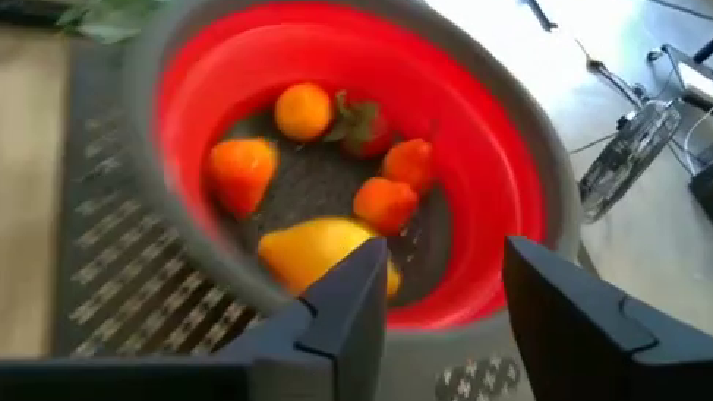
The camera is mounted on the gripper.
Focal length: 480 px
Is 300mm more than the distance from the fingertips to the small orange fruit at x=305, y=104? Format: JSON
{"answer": true}
